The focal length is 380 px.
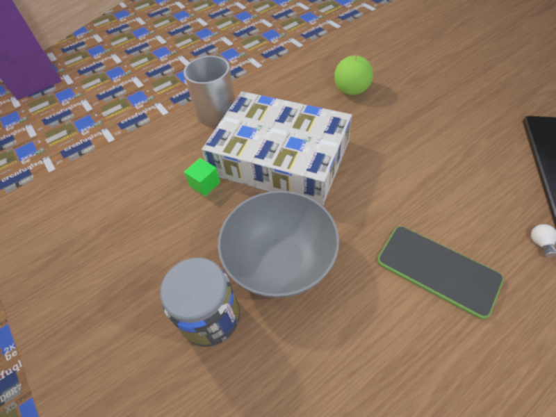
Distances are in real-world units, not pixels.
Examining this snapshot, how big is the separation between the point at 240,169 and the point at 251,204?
0.08 meters

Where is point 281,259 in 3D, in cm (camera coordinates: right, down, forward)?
(0.4, 7.3, 54.4)

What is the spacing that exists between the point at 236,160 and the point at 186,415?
13.78 inches

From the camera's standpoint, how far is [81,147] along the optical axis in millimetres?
1979

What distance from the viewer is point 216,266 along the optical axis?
0.44m

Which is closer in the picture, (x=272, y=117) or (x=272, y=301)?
(x=272, y=301)

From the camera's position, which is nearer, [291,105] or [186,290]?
[186,290]

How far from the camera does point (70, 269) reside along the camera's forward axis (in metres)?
0.56

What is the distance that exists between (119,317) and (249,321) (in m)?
0.18

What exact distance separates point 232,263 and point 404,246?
243mm

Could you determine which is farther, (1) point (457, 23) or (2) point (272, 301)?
(1) point (457, 23)

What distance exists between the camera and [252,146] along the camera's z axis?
59.7 centimetres

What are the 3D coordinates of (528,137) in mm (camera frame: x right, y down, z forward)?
(428, -122, 649)

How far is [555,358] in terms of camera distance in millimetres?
451

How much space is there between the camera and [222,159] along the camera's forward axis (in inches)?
23.66

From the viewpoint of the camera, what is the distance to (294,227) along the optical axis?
56.6 centimetres

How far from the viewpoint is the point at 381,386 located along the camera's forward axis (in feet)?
1.46
